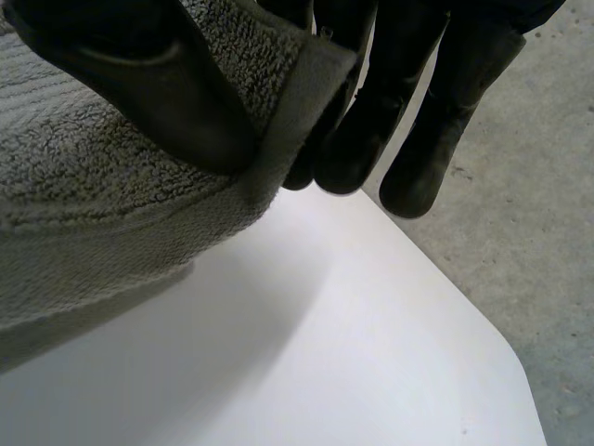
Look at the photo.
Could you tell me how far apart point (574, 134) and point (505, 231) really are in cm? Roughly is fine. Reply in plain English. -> I get 13 centimetres.
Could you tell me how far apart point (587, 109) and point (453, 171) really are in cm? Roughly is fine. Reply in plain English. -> I get 15 centimetres.
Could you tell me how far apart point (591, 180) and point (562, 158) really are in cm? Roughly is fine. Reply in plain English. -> I get 4 centimetres.
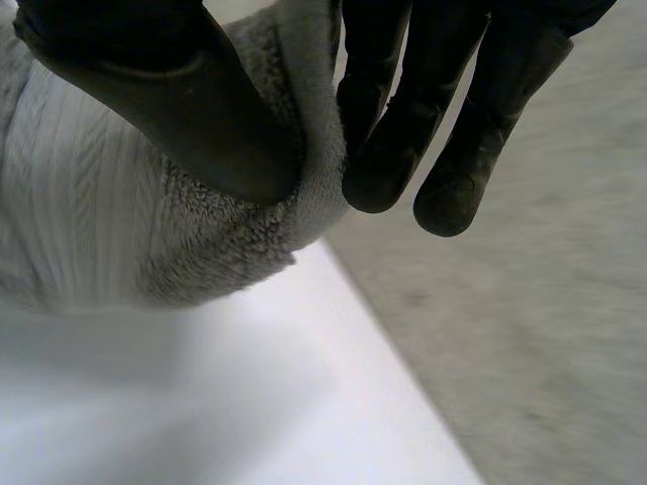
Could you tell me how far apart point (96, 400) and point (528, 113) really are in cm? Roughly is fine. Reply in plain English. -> I get 55 centimetres.
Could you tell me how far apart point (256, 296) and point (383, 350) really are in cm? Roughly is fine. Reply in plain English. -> I get 22 centimetres.
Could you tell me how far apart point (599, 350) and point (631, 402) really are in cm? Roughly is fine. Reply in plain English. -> I get 6 centimetres.
